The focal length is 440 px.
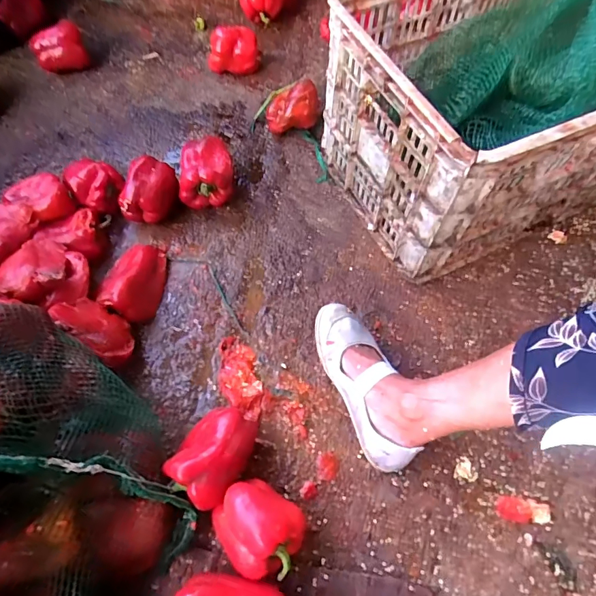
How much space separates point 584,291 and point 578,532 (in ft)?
1.199

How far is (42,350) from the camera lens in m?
0.493

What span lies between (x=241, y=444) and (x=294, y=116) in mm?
574

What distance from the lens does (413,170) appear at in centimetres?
58.5

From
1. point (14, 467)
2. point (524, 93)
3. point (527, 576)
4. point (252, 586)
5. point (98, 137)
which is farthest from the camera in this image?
point (98, 137)

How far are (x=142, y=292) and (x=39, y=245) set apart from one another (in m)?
0.171

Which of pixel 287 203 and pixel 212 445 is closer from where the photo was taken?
pixel 212 445

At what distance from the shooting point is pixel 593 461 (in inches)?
23.34

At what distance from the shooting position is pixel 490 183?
51.6 centimetres

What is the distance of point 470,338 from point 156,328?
487 millimetres

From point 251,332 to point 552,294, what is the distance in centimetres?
49.1

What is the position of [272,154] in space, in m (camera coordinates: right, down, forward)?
(-0.049, -0.274, 0.839)

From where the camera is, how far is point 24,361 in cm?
47.1

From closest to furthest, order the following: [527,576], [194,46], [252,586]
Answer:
[252,586] < [527,576] < [194,46]

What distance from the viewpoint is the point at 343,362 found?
592 millimetres

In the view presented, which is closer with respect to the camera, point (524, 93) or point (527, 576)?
point (527, 576)

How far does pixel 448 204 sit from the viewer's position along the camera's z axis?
544 mm

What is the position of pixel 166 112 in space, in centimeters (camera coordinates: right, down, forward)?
(-26.4, -37.1, 87.9)

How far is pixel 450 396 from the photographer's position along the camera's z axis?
0.495 metres

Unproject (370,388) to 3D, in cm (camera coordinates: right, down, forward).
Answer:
(9.3, 11.6, 56.6)

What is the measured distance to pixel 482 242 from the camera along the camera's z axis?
27.97 inches

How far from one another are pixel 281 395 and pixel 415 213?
0.319 meters

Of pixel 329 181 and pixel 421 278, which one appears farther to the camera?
pixel 329 181
